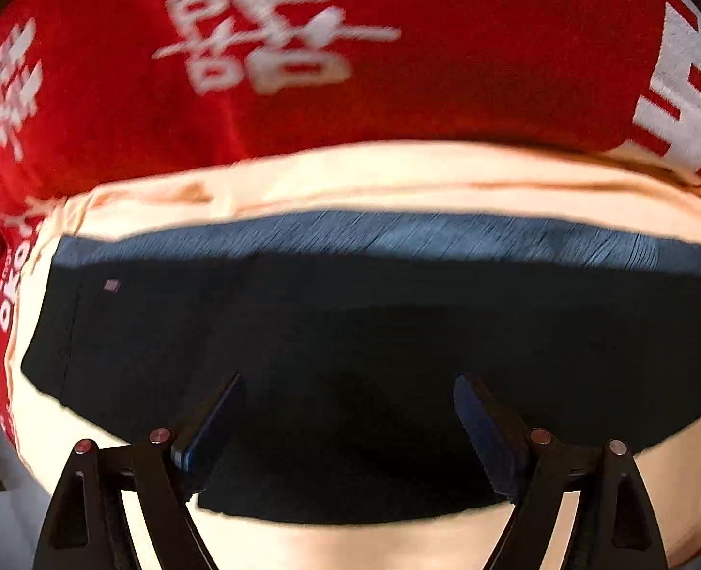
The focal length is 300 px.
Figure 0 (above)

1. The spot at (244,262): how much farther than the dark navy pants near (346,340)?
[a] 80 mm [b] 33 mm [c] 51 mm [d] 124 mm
b
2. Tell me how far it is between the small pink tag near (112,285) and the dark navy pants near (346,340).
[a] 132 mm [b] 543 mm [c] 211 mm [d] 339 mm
c
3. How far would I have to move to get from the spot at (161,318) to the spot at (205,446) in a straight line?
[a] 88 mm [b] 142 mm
b
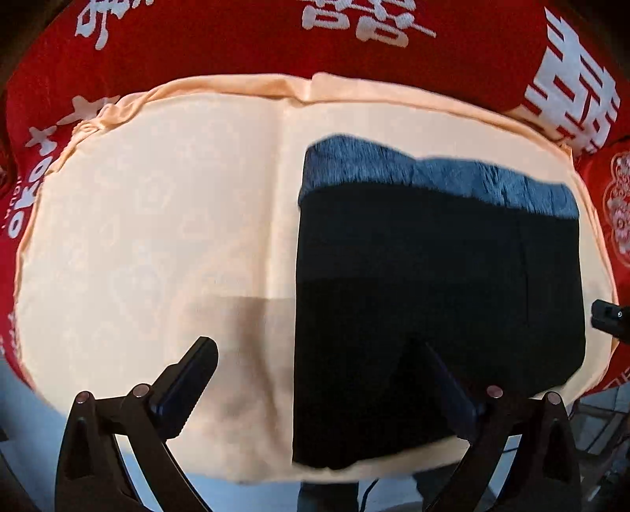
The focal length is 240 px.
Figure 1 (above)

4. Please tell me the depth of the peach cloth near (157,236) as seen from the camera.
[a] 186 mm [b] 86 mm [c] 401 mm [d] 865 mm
a
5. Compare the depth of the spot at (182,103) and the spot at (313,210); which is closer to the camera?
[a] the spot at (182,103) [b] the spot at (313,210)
b
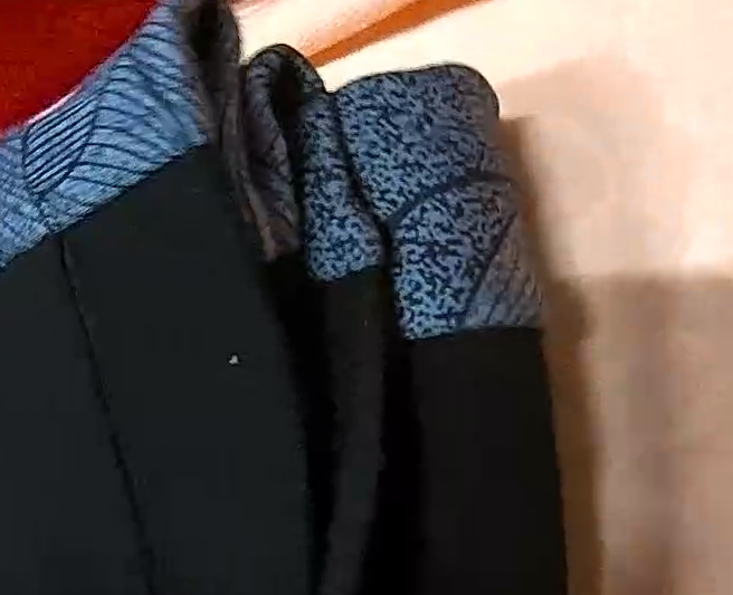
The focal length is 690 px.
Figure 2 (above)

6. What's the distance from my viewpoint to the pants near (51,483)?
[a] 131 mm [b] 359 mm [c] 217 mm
a
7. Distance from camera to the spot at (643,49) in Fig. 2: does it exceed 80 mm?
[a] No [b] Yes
b
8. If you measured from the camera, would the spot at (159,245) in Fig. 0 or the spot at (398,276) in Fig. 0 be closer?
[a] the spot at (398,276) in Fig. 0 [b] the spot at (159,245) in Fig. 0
a
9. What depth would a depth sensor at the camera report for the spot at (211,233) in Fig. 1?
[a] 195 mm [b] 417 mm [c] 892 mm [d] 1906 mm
a
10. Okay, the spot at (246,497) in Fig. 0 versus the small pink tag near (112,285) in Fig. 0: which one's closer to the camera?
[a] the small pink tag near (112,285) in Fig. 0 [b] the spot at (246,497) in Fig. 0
b
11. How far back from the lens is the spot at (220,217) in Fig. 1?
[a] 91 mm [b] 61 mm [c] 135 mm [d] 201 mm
d
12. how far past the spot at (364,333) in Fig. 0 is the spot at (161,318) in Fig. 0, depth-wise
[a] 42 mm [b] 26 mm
b
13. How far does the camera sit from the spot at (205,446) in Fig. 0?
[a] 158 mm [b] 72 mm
b
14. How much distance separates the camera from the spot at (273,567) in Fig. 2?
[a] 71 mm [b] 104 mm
b
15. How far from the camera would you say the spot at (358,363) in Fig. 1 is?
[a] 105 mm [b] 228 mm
a
